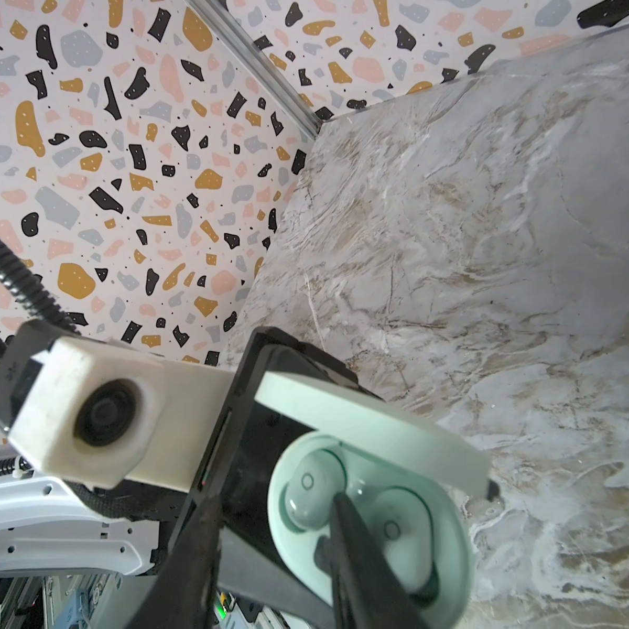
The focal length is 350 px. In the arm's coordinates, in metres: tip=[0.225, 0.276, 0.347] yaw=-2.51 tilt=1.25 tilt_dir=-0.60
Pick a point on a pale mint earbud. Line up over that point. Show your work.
Pale mint earbud: pixel (315, 481)
Going straight down, the gripper lands at: (313, 519)
Error right in the picture ≈ 0.001 m
Error up in the picture ≈ 0.009 m
Picture right, in the arm's axes = (cos(yaw), sin(yaw)) = (cos(-2.51), sin(-2.51)) = (-0.807, -0.590)
Picture up, in the arm's axes = (-sin(yaw), cos(yaw)) = (0.590, -0.807)
Move = error right × picture right + error up × picture up = 0.001 × (-0.807, -0.590) + 0.009 × (0.590, -0.807) = (0.005, -0.008) m
Goal = tip + move = (0.225, 0.276) + (0.005, -0.008) = (0.230, 0.268) m
Distance to move = √(0.005² + (-0.008)²) = 0.009 m
Lined up before moving (within 0.02 m)? 0.009 < 0.02, so yes
